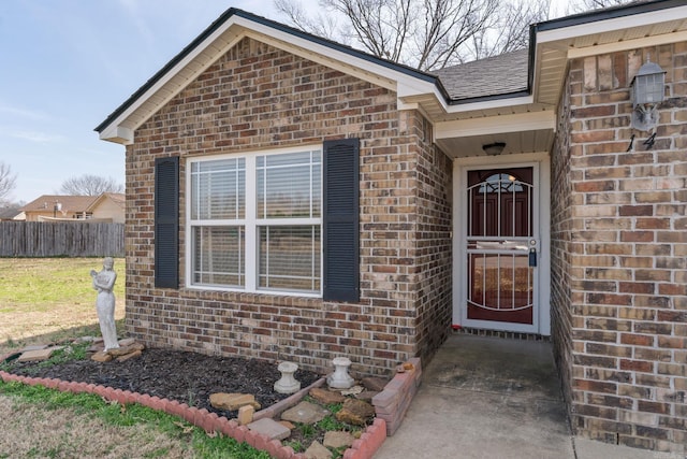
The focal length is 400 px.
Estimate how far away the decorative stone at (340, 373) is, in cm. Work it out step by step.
Opposite edges: (340, 356), (340, 389)
True size: about 31.8 cm
Apparent size = 389 - 356 = 33 px
Distance = focal length * true size / apparent size = 400 * 31.8 / 33 = 385.5 cm
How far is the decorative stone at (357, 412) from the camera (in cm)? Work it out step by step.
Opposite edges: (341, 406), (373, 416)
True size: about 26.6 cm
Apparent size = sqrt((373 - 341)^2 + (416 - 406)^2) = 34 px
Distance = focal length * true size / apparent size = 400 * 26.6 / 34 = 312.9 cm
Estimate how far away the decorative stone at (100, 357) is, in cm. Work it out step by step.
Opposite edges: (90, 357), (111, 357)
True size: about 24.9 cm
Apparent size = 111 - 90 = 21 px
Distance = focal length * true size / apparent size = 400 * 24.9 / 21 = 474.3 cm
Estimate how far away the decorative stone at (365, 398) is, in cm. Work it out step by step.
Opposite edges: (355, 395), (376, 395)
True size: about 18.7 cm
Apparent size = 376 - 355 = 21 px
Distance = focal length * true size / apparent size = 400 * 18.7 / 21 = 356.2 cm
